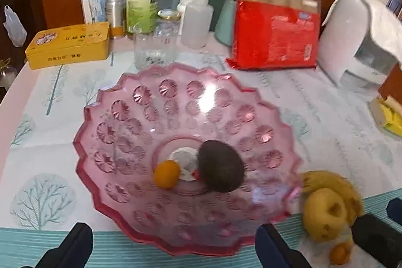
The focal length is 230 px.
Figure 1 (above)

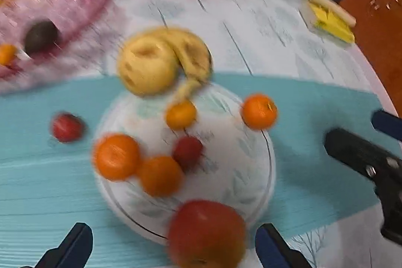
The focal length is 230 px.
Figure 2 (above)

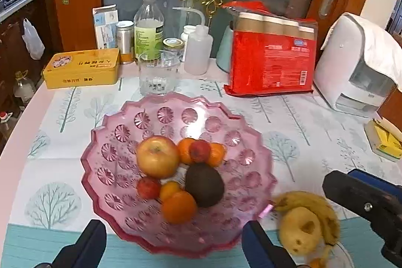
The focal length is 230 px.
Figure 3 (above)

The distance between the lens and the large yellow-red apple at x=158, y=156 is 0.324 m.
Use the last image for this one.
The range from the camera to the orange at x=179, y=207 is 0.290 m.
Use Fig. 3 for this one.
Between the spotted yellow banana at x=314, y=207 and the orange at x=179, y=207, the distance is 0.213 m.
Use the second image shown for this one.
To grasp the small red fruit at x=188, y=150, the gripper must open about 0.027 m.
